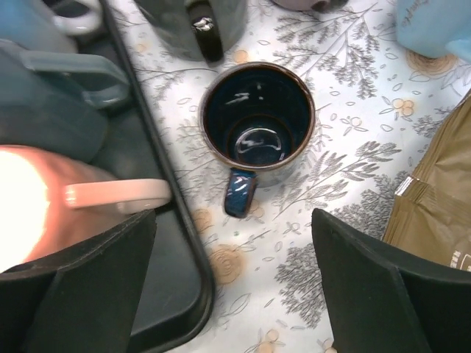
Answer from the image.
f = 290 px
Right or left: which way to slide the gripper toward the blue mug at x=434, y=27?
Right.

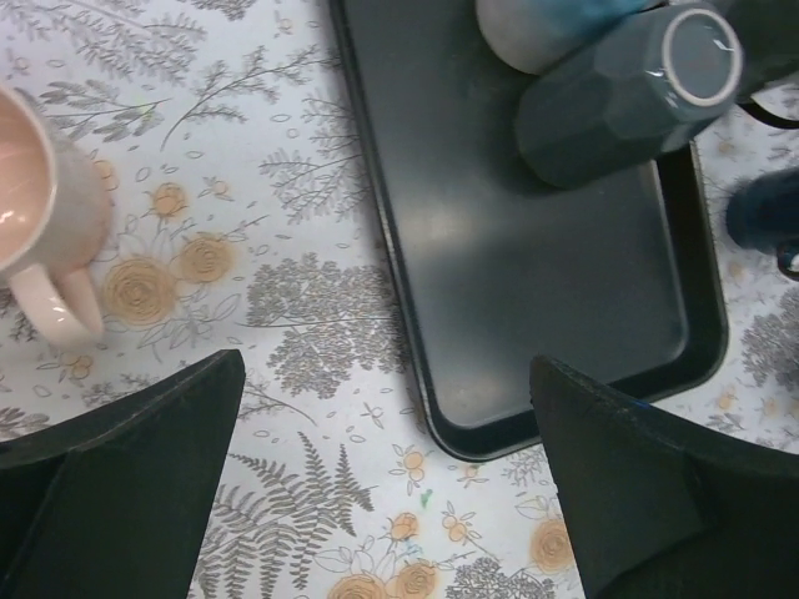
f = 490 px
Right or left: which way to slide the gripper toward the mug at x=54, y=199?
Left.

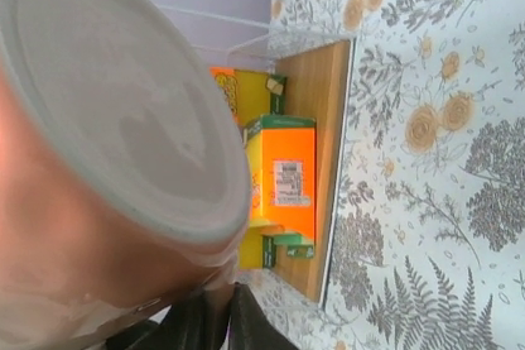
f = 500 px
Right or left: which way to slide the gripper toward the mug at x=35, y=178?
Left.

